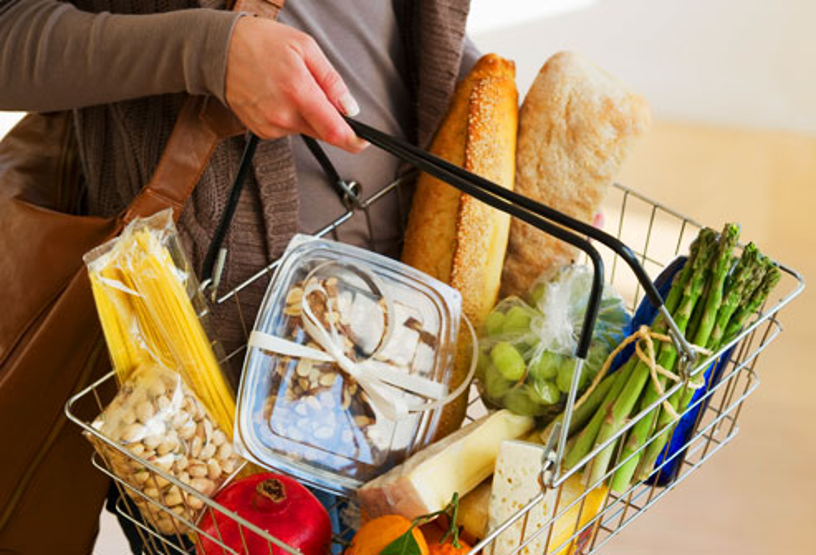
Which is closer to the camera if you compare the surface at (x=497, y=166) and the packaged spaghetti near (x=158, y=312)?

The packaged spaghetti near (x=158, y=312)

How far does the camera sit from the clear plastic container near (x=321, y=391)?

Approx. 1.045 meters

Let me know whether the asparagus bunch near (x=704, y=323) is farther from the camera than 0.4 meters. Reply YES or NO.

YES

